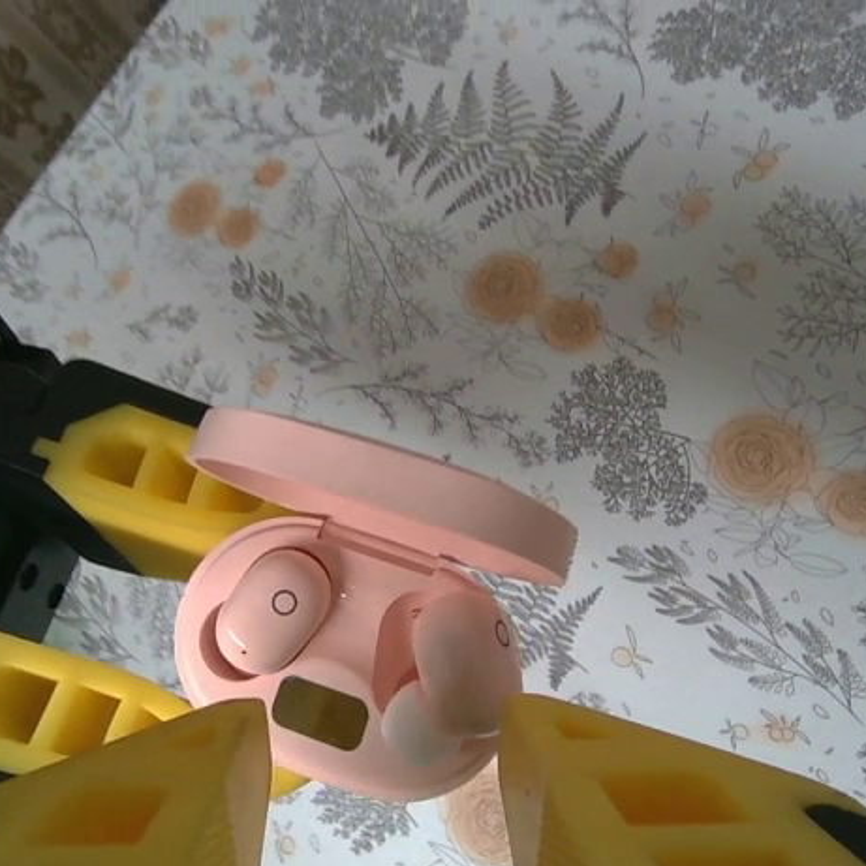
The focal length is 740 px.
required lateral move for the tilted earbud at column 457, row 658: Right
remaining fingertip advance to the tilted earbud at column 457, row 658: 2 cm
